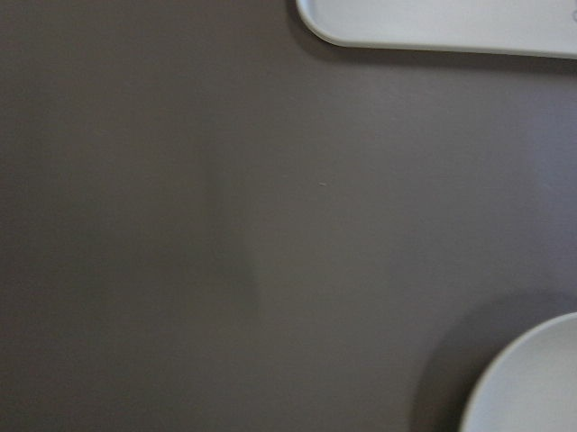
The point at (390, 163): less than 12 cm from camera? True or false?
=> False.
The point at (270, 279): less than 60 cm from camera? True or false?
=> True.
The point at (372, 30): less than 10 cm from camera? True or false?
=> False.
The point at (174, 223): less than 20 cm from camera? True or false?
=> False.
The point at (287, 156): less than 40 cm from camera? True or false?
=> True.
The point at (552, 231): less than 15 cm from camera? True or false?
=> False.
